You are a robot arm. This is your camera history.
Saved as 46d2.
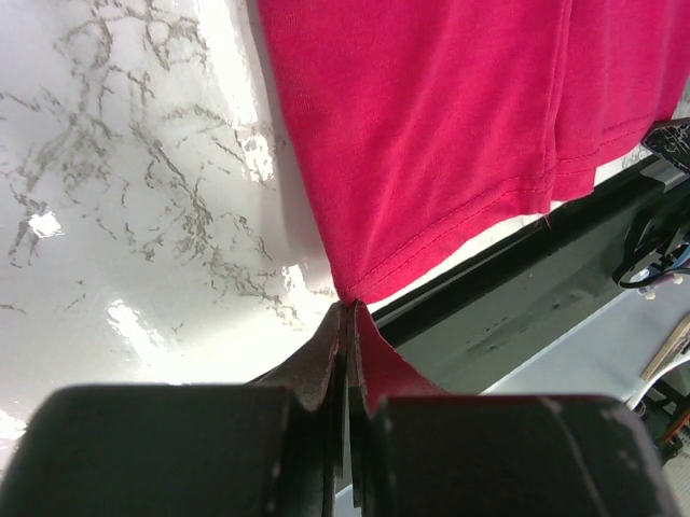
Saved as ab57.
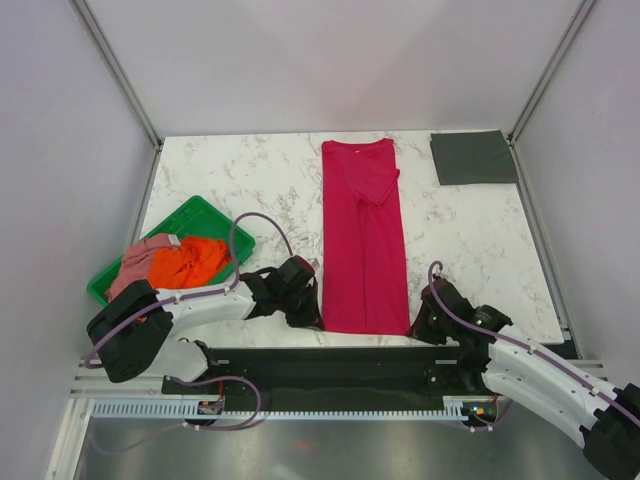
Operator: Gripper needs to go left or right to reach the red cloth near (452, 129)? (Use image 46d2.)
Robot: right
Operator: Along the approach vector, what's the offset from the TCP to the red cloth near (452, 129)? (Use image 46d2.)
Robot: 5.4 cm
